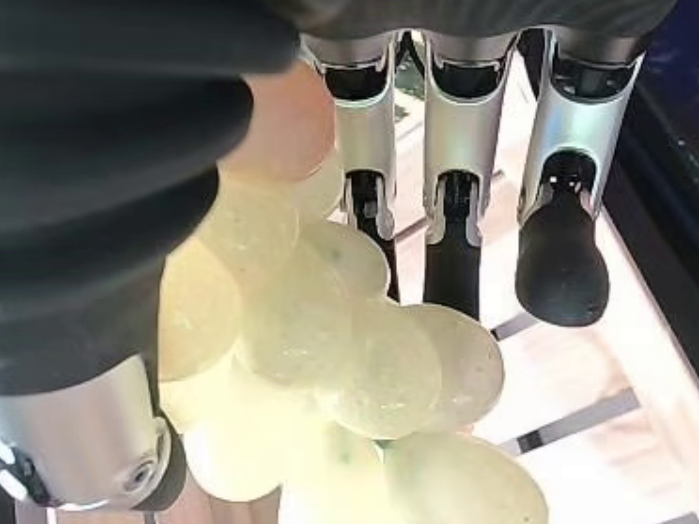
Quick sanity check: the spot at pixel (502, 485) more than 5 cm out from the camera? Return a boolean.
true
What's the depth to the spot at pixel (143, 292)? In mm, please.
63 mm
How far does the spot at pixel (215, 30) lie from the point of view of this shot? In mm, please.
54 mm
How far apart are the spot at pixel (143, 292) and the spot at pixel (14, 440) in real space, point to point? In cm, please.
2.6 cm
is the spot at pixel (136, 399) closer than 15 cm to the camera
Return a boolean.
true
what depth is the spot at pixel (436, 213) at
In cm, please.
15.9 cm
